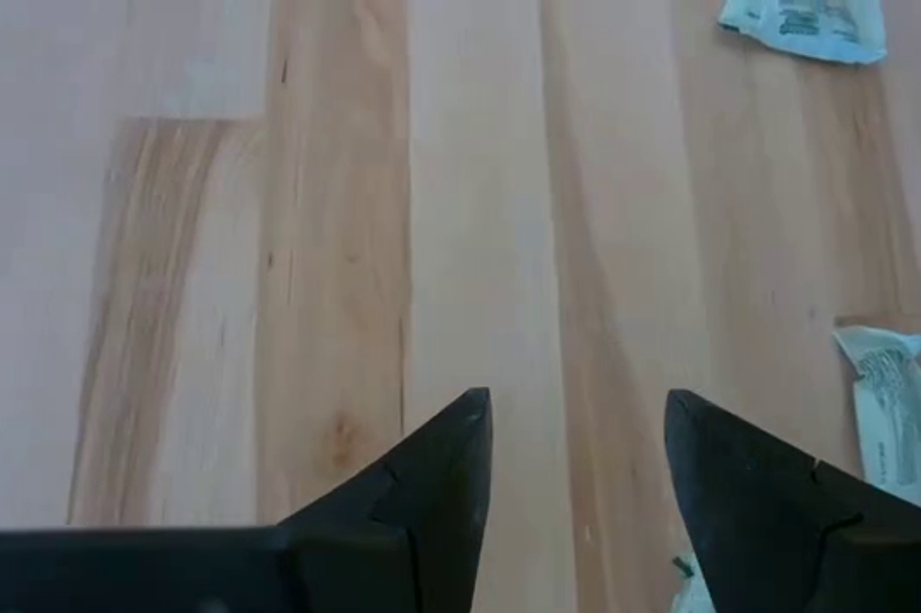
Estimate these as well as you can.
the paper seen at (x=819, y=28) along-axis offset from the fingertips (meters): 0.121
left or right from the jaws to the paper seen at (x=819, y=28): right
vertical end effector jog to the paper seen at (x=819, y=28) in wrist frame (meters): up by 0.084
